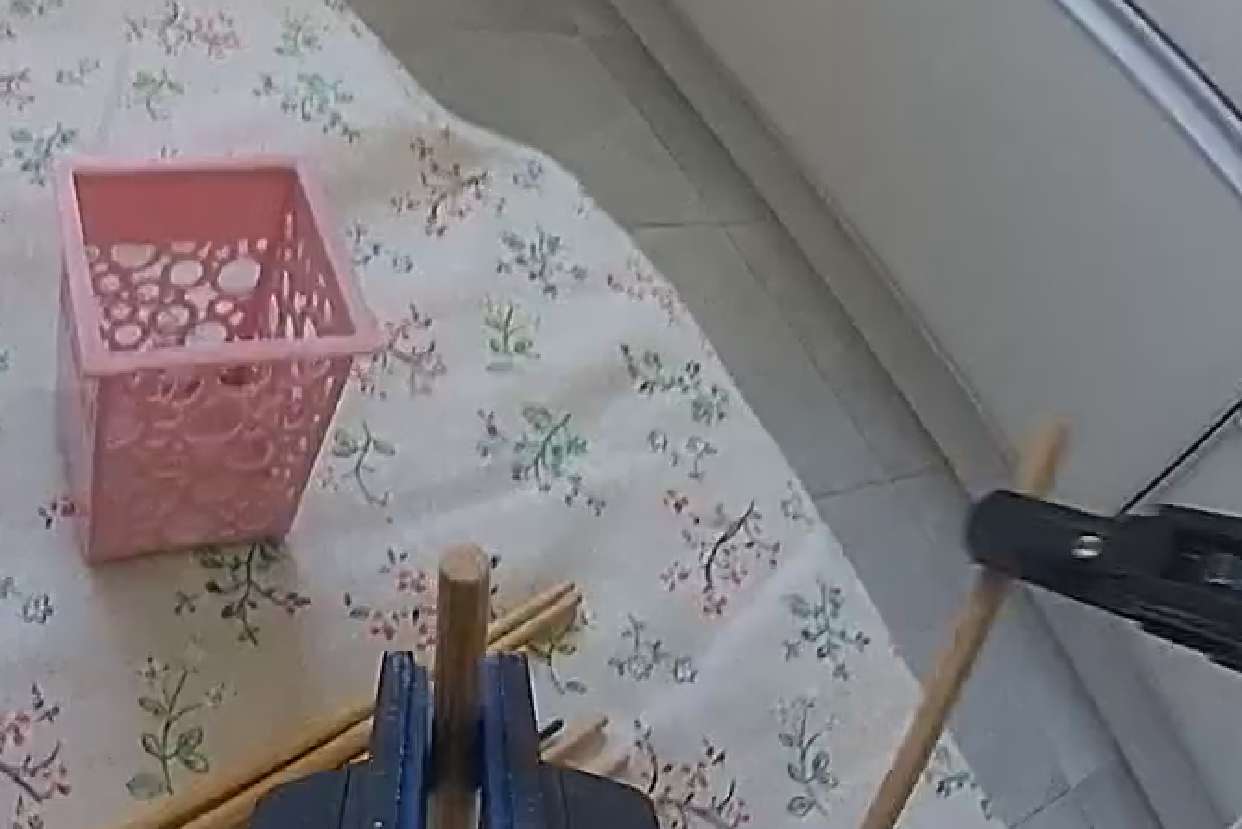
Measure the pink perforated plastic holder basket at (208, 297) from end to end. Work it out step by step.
Actual size ≈ 11.5 cm
Edge pixels: (212, 161), (224, 543)
Size in pixels = sqrt((224 - 212)^2 + (543 - 161)^2) = 382 px
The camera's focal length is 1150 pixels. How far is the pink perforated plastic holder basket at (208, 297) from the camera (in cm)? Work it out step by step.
Depth = focal length * actual size / size in pixels = 1150 * 11.5 / 382 = 34.6 cm
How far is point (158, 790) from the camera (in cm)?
30.2
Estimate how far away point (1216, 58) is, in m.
0.63
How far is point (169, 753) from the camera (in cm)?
31.1
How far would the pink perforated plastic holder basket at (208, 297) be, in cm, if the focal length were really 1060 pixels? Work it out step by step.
Depth = focal length * actual size / size in pixels = 1060 * 11.5 / 382 = 31.9 cm
